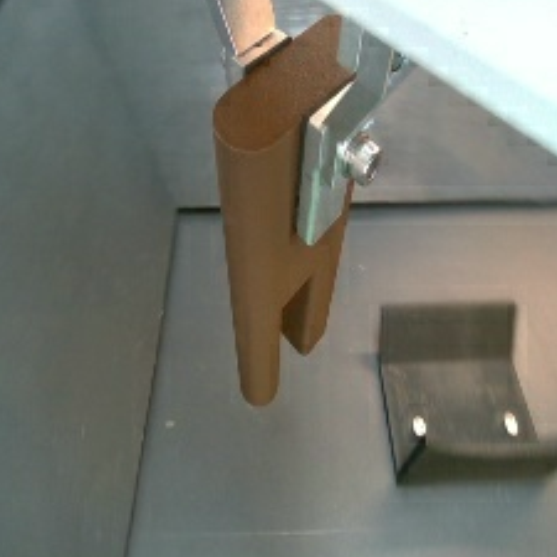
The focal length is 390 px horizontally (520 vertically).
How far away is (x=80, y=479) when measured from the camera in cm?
27.1

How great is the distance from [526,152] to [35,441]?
0.511 metres

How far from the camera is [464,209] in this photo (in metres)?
0.446

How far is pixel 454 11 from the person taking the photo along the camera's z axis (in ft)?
0.216

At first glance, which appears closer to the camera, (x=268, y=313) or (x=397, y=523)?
(x=268, y=313)

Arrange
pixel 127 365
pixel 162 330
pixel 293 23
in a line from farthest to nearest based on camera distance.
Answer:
pixel 293 23
pixel 162 330
pixel 127 365

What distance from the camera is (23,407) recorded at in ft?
0.836

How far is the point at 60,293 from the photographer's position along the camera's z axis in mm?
298

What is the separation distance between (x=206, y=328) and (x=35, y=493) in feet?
0.562

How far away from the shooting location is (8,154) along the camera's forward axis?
0.296 metres

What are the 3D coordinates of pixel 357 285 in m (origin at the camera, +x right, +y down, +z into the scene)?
(0.080, 0.006, 0.399)

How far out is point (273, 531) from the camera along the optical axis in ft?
0.975

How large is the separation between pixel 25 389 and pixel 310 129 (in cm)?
24.9

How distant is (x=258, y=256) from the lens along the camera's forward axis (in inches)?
5.80

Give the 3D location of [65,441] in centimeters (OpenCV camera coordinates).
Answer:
(-15.2, 8.7, 27.0)

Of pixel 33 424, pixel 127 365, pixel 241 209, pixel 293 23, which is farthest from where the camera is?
pixel 293 23

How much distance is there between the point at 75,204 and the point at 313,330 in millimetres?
234

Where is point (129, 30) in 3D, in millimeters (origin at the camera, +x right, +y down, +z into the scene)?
(-162, -203, 410)

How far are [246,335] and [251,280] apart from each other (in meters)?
0.036

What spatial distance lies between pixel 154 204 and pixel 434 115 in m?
0.313

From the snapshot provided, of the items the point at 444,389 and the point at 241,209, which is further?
the point at 444,389

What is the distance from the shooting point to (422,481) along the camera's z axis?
0.305 m

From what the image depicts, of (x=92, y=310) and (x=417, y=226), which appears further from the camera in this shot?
(x=417, y=226)
